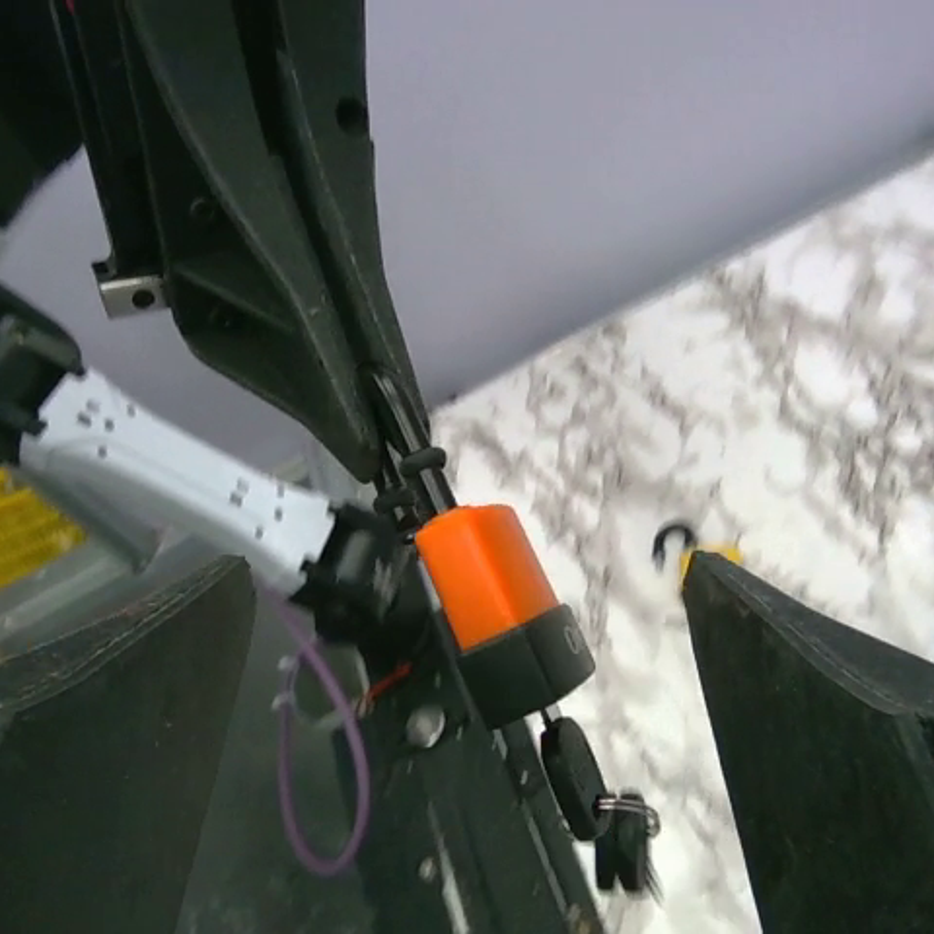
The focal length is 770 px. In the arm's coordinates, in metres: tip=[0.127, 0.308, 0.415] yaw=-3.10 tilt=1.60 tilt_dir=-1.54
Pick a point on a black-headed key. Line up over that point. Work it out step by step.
Black-headed key: pixel (569, 752)
Spot straight below the gripper: (468, 572)
Error right in the picture ≈ 0.009 m
Error up in the picture ≈ -0.023 m
Picture right, in the arm's axes = (cos(yaw), sin(yaw)) = (cos(-3.10), sin(-3.10)) = (-0.999, -0.042)
Picture up, in the arm's axes = (-sin(yaw), cos(yaw)) = (0.042, -0.999)
Move = error right * picture right + error up * picture up = 0.009 * (-0.999, -0.042) + (-0.023) * (0.042, -0.999) = (-0.010, 0.023) m
Target = tip + move = (0.127, 0.308) + (-0.010, 0.023) = (0.117, 0.331) m
Distance to move = sqrt((-0.010)^2 + 0.023^2) = 0.025 m
Lined up already (within 0.02 m)? 0.025 >= 0.02, so no
